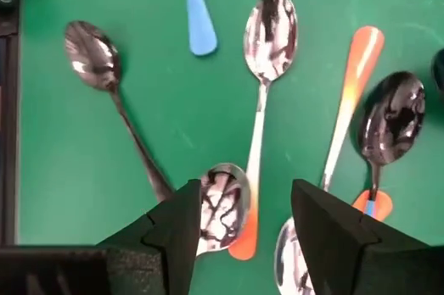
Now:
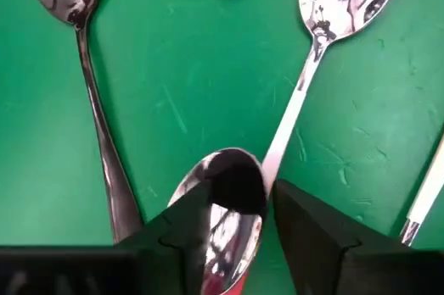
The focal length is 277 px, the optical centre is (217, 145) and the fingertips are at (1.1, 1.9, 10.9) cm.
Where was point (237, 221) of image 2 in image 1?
[232, 202]
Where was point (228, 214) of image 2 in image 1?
[224, 197]
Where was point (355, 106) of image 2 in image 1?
[291, 115]
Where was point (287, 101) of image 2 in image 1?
[254, 120]
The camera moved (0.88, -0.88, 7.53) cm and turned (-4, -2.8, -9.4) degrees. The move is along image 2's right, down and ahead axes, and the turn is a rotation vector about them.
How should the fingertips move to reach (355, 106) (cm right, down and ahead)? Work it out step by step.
Match in image 1: (291, 115)
Lens distortion: small
Without the rotation = (291, 115) rotated by (4, 2.8, 9.4) degrees = (312, 109)
Disparity in x = 312 - 355 = -43 px
Pixels from centre = 312 - 217 = 95 px
Depth = (focal length * move right - pixels from centre * move ahead) / disparity = (277 * 0.88 - 95 * 7.53) / (-43) = (243.76 - 715.35) / (-43) = -471.59 / (-43) = 11.0 cm
Right of the camera = (x - centre x) * depth / focal length = (355 - 217) * 11.0 / 277 = 5.5 cm
Down from the camera = (y - centre y) * depth / focal length = (106 - 145) * 11.0 / 277 = -1.5 cm
Offset = (right, down, depth) - fingertips = (5.5, -1.5, 11.0) - (1.1, 1.9, 10.9) = (4.4, -3.4, 0.1) cm
Is that point where the fingertips would close? no
